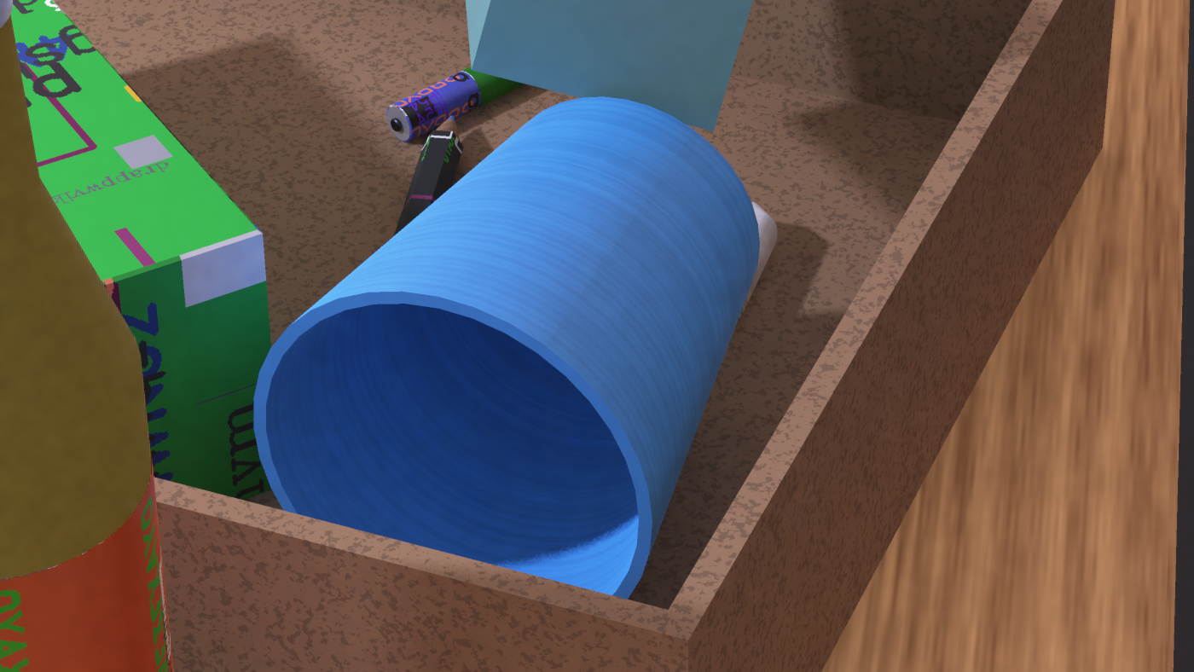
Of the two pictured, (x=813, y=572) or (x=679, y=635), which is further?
(x=813, y=572)

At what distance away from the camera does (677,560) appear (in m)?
0.830

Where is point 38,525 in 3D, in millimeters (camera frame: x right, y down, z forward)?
(-97, 33, 649)

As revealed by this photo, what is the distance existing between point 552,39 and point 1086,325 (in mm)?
158

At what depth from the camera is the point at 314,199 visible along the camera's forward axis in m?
0.945

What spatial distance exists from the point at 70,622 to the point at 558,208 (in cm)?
17.2

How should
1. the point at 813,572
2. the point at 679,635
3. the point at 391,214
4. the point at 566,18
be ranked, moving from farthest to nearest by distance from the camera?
the point at 391,214 > the point at 566,18 > the point at 813,572 > the point at 679,635

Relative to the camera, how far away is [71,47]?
2.853 ft

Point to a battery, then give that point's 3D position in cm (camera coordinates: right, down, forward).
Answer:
(444, 102), at (-4.0, -6.1, 96.6)

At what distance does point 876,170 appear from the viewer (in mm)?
953

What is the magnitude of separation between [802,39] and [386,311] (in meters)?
0.193

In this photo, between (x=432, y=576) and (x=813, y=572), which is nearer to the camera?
(x=432, y=576)

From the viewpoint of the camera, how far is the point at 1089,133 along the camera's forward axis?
946 mm

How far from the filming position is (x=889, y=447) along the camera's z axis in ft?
2.680

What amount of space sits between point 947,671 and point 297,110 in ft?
0.880

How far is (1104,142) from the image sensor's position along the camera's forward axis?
0.968 metres

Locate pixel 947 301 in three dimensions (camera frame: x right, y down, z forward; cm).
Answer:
(7.9, -0.8, 83.8)

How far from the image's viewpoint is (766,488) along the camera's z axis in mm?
735
